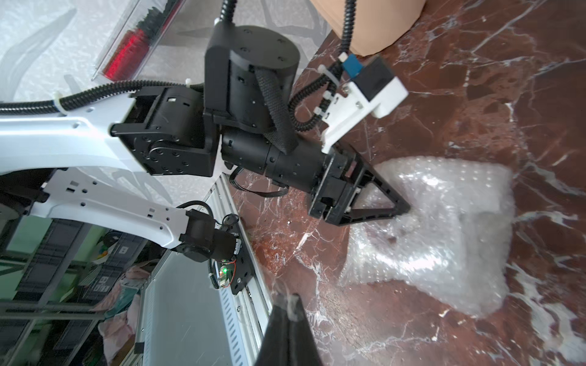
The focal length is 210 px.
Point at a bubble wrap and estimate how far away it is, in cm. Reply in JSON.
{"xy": [440, 248], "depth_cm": 17.3}
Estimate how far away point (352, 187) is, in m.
0.191
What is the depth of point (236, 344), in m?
0.392
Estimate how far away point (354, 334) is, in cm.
26.8
